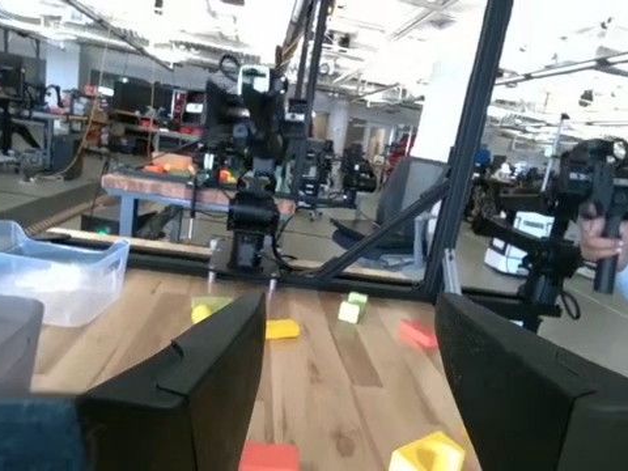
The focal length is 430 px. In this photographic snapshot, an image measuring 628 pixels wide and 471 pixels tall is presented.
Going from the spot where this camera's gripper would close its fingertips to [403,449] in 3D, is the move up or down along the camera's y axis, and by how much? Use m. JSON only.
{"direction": "down", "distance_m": 0.159}

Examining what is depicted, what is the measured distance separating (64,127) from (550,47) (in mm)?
5396

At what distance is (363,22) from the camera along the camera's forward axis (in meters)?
4.405

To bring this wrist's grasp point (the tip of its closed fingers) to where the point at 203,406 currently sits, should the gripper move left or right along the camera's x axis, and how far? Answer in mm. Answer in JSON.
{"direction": "left", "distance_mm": 28}

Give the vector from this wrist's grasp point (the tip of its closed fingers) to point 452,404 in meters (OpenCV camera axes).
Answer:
(0.146, 0.174, 0.370)

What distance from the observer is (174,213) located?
6.734ft

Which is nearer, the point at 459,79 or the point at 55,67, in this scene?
the point at 459,79

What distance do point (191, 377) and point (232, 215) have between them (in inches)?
26.74

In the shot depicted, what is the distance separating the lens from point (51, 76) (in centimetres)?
471.8

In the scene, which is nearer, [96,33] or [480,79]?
[480,79]

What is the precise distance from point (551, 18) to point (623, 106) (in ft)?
4.551

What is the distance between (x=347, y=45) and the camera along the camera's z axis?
14.857 feet

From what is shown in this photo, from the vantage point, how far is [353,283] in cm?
79.3

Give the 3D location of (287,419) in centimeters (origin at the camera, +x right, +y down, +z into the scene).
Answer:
(-2.6, 17.9, 41.1)

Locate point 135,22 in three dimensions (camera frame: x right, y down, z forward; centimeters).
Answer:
(-190.8, -226.9, 453.4)

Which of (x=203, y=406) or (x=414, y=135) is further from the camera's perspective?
(x=414, y=135)

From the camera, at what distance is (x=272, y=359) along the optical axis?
0.517 meters

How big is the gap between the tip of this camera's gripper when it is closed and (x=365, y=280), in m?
0.734

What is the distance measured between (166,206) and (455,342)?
2.069 metres

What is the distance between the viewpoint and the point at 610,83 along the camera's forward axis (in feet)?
14.754

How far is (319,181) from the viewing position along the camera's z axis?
235.1 centimetres

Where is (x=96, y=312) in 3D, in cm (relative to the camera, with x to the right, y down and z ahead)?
(-27.7, 9.7, 53.8)

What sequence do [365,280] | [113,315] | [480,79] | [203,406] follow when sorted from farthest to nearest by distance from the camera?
[365,280] → [480,79] → [113,315] → [203,406]

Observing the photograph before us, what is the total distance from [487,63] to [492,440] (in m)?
0.758

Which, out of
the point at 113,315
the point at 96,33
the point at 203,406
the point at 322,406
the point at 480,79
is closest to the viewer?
the point at 203,406

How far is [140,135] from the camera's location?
4.901m

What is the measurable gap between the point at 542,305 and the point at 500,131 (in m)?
4.460
